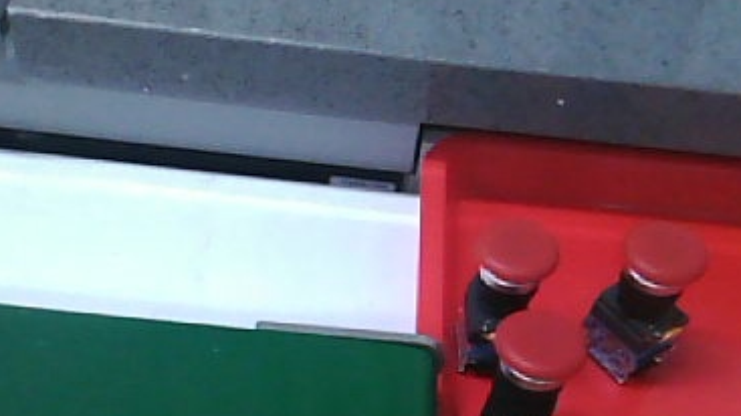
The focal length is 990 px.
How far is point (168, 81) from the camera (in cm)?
53.1
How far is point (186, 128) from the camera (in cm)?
56.7
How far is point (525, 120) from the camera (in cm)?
52.4
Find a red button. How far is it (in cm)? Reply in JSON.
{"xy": [540, 342], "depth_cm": 40.6}
